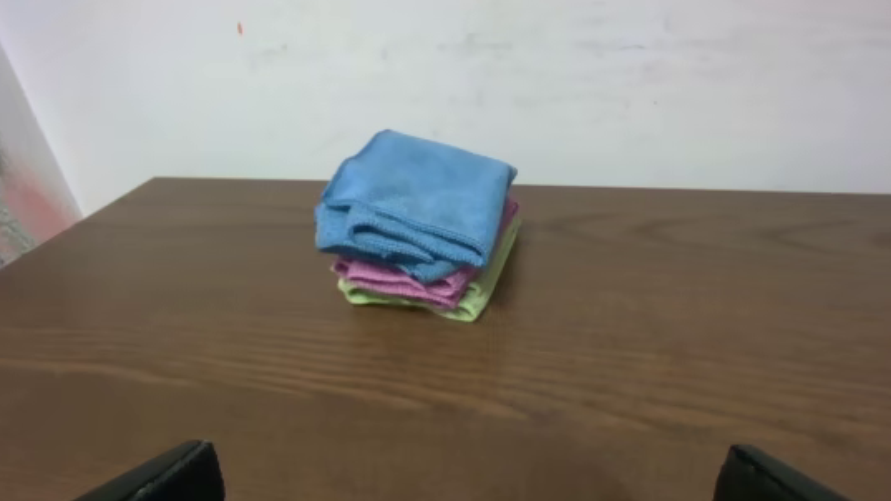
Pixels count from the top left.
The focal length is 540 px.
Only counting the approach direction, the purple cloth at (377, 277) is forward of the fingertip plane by eleven inches.
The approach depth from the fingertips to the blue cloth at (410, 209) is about eleven inches.
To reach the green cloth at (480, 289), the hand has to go right.
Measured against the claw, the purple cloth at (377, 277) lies left.
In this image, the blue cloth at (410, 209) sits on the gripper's left.
